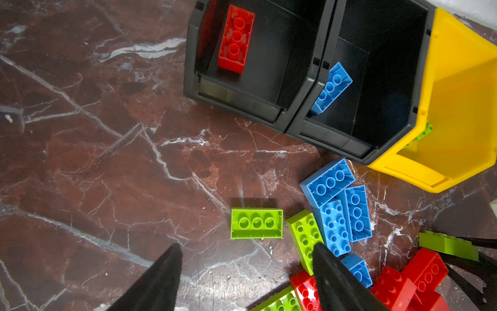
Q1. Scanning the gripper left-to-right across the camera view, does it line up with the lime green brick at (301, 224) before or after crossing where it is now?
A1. after

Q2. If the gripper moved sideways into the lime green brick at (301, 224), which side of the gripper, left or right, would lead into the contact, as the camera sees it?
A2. right

